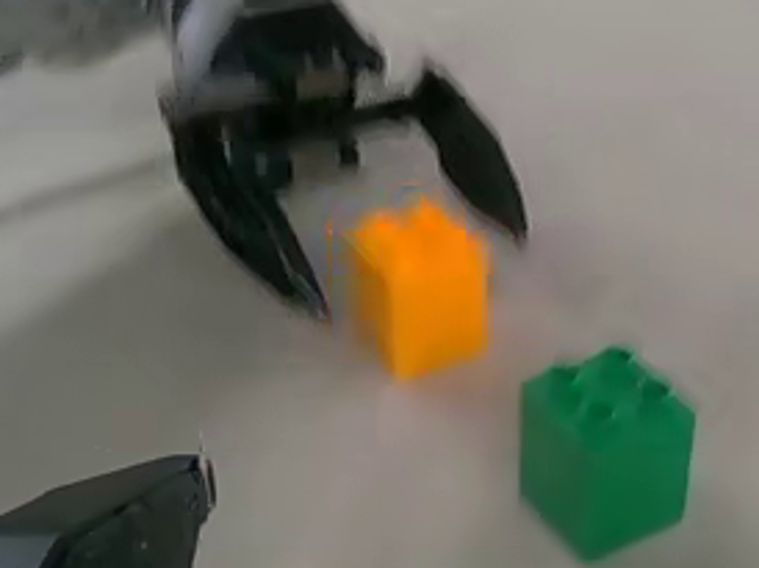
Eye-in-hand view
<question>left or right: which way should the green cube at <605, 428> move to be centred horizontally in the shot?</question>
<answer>Left.</answer>
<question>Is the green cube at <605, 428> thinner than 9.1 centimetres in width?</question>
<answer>Yes.</answer>
